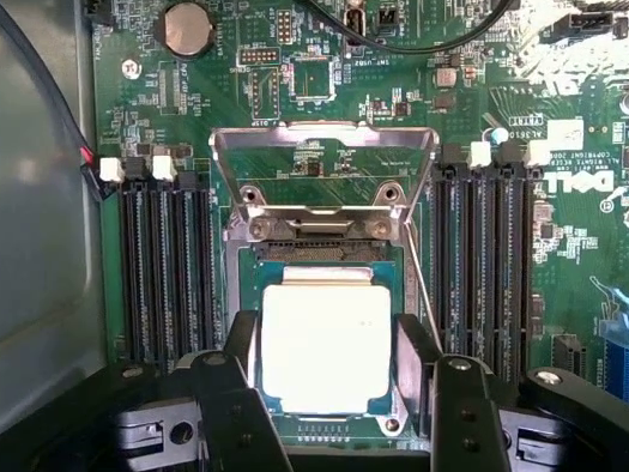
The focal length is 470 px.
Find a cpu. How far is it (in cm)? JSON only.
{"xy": [324, 345], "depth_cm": 14.2}
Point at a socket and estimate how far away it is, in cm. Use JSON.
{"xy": [265, 228], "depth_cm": 18.5}
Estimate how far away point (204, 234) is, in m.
0.19
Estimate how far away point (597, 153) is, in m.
0.18
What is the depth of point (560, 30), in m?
0.17
